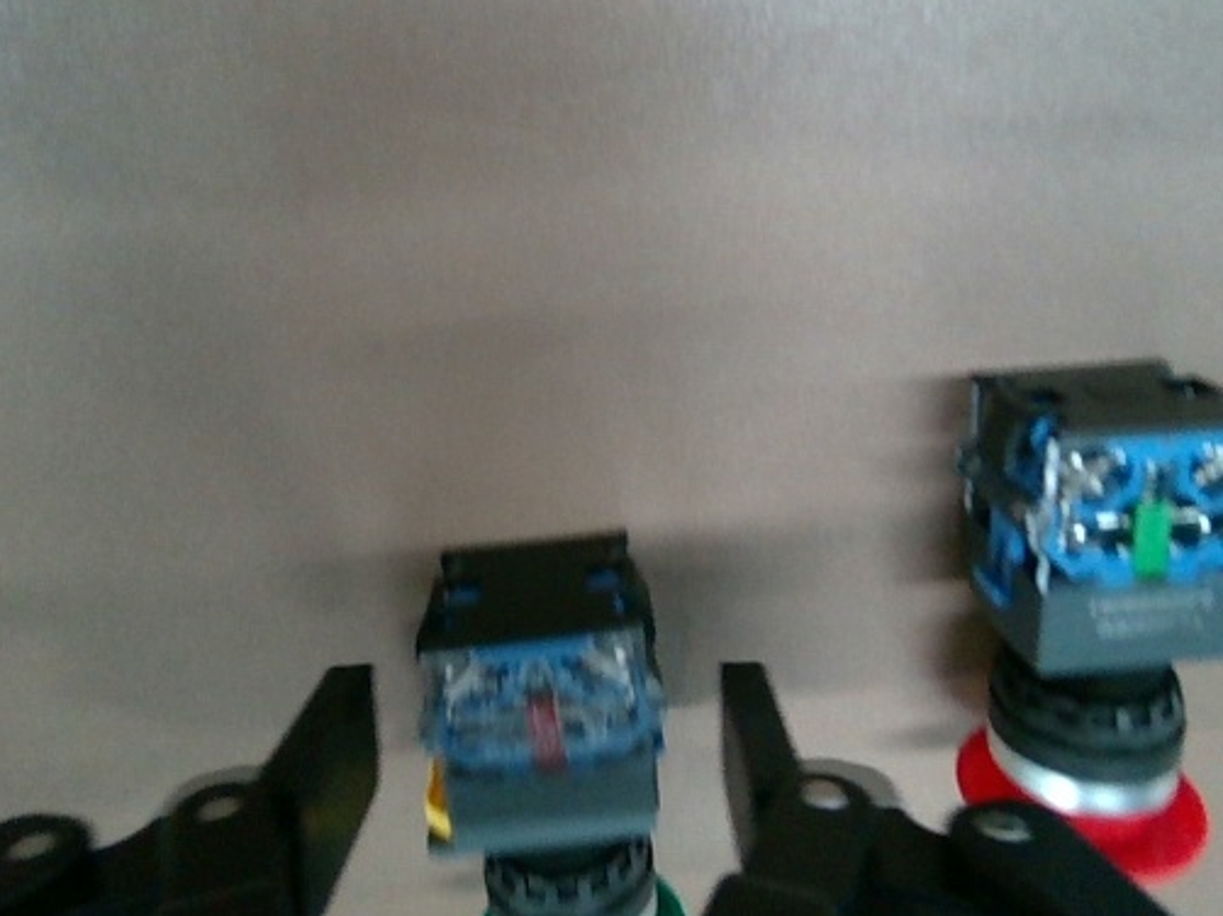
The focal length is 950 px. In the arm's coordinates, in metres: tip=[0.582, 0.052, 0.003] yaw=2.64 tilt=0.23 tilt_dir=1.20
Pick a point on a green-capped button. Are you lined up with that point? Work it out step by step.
Green-capped button: at (542, 715)
Spot straight below the gripper: (545, 705)
Error right in the image ≈ 0.001 m
Error up in the image ≈ 0.021 m
Image right, in the arm's axes = (cos(yaw), sin(yaw)) = (cos(2.64), sin(2.64)) = (-0.877, 0.481)
Image up, in the arm's axes = (-sin(yaw), cos(yaw)) = (-0.481, -0.877)
Move = error right * image right + error up * image up = 0.001 * (-0.877, 0.481) + 0.021 * (-0.481, -0.877) = (-0.011, -0.018) m
Target = tip + move = (0.582, 0.052) + (-0.011, -0.018) = (0.571, 0.034) m
Length of the move = sqrt((-0.011)^2 + (-0.018)^2) = 0.021 m
Lined up (within 0.02 m)? 0.021 >= 0.02, so no
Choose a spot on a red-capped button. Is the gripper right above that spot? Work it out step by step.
Red-capped button: at (1114, 556)
Spot straight below the gripper: (545, 705)
Error right in the image ≈ 0.081 m
Error up in the image ≈ 0.041 m
Image right, in the arm's axes = (cos(yaw), sin(yaw)) = (cos(2.64), sin(2.64)) = (-0.877, 0.481)
Image up, in the arm's axes = (-sin(yaw), cos(yaw)) = (-0.481, -0.877)
Move = error right * image right + error up * image up = 0.081 * (-0.877, 0.481) + 0.041 * (-0.481, -0.877) = (-0.091, 0.003) m
Target = tip + move = (0.582, 0.052) + (-0.091, 0.003) = (0.491, 0.055) m
Length of the move = sqrt((-0.091)^2 + 0.003^2) = 0.091 m
Lined up (within 0.02 m)? 0.091 >= 0.02, so no
